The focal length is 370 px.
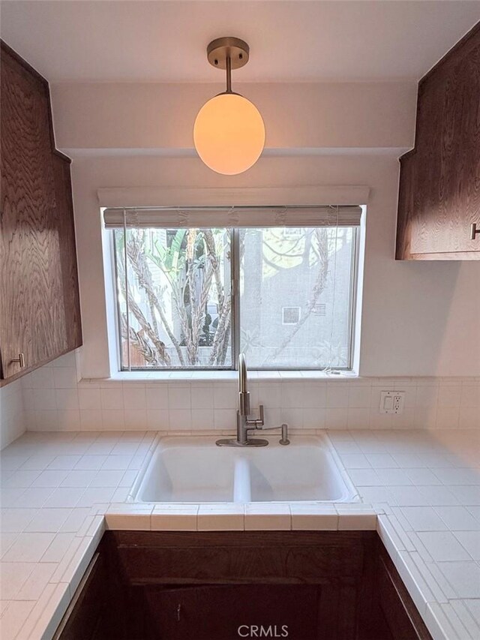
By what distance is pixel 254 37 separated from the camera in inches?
40.8

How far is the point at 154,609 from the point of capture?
1.13m

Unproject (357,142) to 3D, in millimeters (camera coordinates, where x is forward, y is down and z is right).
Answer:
(1366, -661, 437)

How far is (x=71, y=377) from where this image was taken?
162 cm

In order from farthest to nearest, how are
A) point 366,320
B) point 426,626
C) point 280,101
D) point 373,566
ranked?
1. point 366,320
2. point 280,101
3. point 373,566
4. point 426,626

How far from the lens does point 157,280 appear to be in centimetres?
169

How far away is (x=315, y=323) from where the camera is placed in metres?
1.72

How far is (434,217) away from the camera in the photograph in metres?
1.21

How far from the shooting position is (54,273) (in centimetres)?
136

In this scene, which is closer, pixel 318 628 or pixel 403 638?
pixel 403 638

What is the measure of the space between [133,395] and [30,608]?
878 mm

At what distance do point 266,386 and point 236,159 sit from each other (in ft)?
3.11

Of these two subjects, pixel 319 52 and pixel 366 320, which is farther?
pixel 366 320

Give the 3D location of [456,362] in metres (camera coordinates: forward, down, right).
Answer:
(1.61, 0.19, 0.95)

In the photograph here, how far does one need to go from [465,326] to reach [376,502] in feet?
2.92

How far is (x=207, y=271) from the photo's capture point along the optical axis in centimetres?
168

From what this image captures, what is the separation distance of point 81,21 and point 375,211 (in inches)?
46.6

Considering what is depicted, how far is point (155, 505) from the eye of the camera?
1141 mm

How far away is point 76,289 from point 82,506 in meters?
0.85

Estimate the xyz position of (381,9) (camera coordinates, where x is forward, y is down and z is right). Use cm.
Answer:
(94, -79, 36)

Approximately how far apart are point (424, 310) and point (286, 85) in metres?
1.05

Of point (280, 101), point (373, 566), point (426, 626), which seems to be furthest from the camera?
point (280, 101)

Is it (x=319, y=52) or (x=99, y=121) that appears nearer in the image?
(x=319, y=52)
